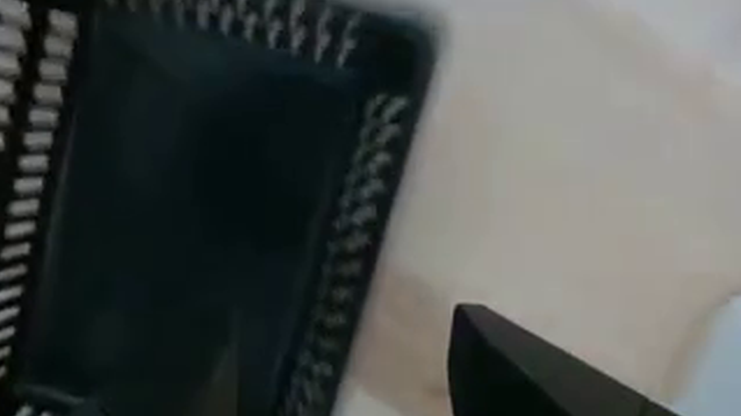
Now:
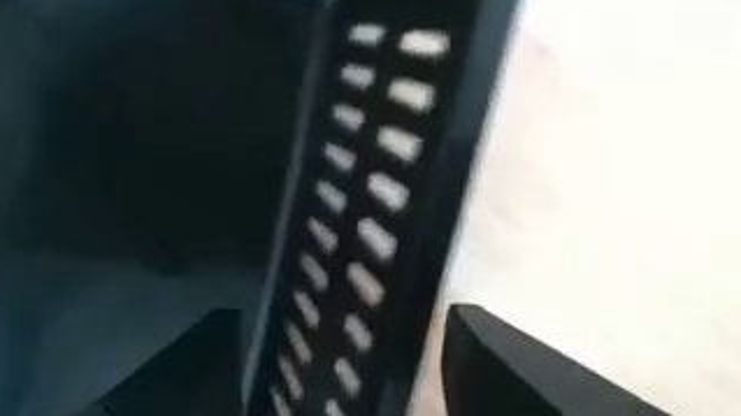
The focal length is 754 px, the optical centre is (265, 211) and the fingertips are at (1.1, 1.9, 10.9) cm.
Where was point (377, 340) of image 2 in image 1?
[353, 293]
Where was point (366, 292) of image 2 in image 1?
[353, 257]
